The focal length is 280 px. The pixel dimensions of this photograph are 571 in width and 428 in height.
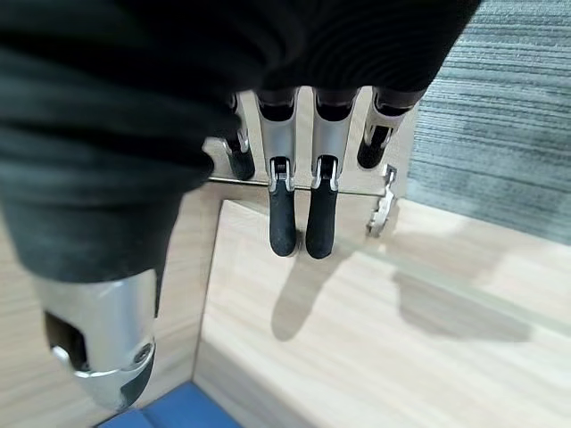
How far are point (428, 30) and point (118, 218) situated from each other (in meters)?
0.082

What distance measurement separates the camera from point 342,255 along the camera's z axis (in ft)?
0.608

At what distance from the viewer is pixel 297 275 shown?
8.26 inches

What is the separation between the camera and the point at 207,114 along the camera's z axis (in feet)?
0.174

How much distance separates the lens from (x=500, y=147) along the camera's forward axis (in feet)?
1.598

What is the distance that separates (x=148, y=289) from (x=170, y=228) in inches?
0.55

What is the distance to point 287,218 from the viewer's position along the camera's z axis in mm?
144

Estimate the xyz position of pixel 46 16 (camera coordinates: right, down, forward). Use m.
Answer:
(-0.026, -0.024, 0.032)

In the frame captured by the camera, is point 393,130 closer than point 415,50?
No

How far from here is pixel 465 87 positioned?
50.2cm

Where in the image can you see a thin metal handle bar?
(353, 193)

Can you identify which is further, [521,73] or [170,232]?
[521,73]

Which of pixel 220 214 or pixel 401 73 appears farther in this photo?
pixel 220 214

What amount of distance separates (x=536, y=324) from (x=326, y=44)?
0.526ft

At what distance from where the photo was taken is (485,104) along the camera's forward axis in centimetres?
48.8

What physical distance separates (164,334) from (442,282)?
0.243 meters

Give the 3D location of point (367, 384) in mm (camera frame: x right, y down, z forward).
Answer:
(65, 106, 190)

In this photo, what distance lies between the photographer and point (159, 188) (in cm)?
4.8
